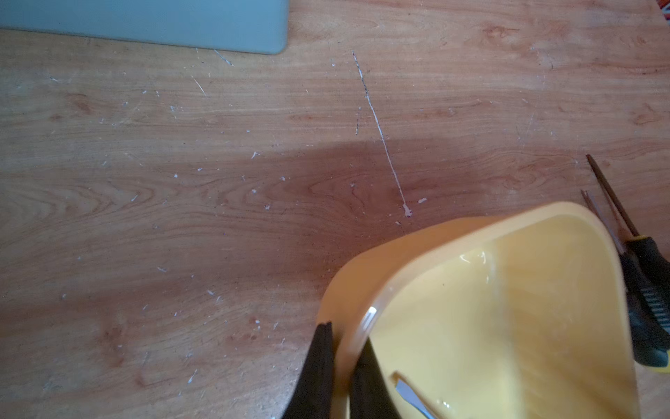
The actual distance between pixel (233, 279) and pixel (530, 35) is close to 457 millimeters.
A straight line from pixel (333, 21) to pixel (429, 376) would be 321 millimeters long.
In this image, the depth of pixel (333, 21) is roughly 259 millimeters.
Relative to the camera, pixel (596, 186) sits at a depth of 278 millimeters.
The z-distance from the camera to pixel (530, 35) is 318 millimeters.
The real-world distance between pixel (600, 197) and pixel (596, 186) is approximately 13 millimeters.
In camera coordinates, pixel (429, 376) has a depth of 159 millimeters.
